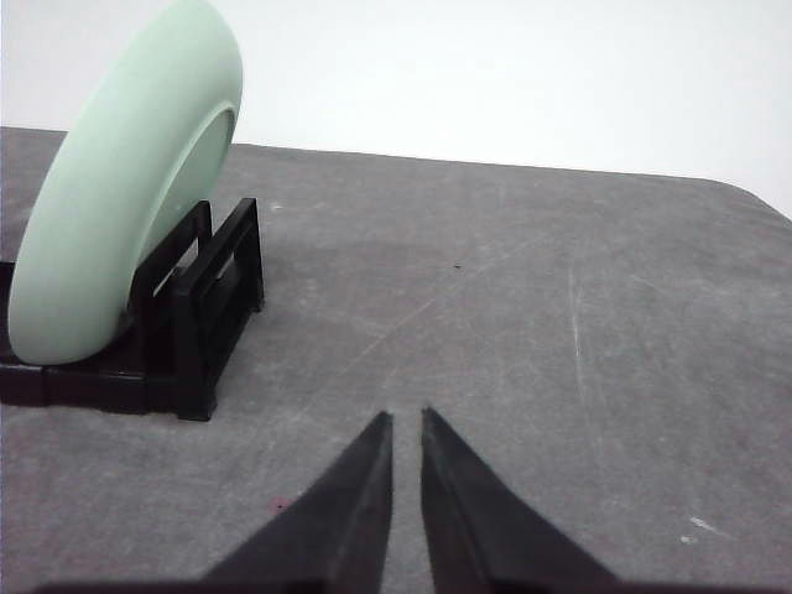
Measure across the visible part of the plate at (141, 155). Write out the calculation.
True size ≈ 17.6 cm
Edge pixels: (13, 351), (228, 27)
Size in the image = √((228 − 13)² + (351 − 27)²) = 389 px
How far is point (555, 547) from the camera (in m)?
0.07
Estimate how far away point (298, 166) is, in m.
0.65
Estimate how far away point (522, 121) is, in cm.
68.9
